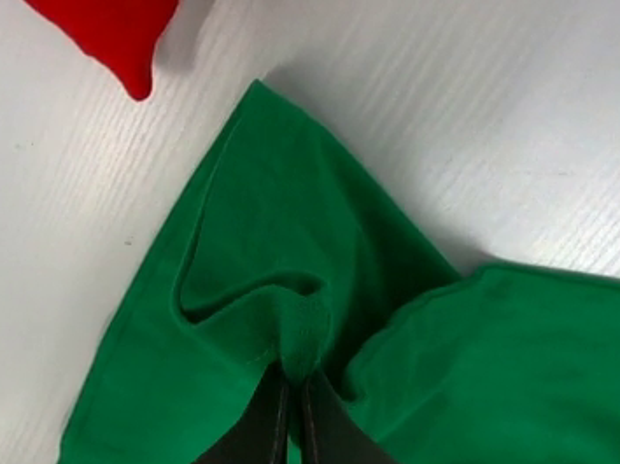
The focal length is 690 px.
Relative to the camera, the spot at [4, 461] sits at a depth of 339mm.
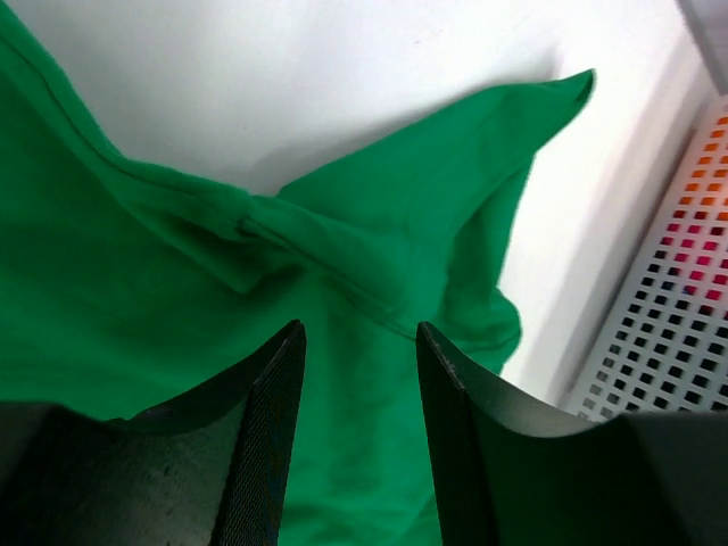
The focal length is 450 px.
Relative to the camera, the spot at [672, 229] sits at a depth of 305mm.
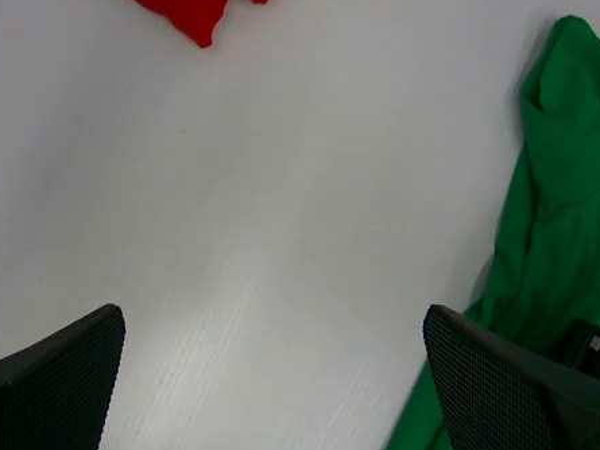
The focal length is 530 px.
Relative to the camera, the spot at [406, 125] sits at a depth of 480mm.
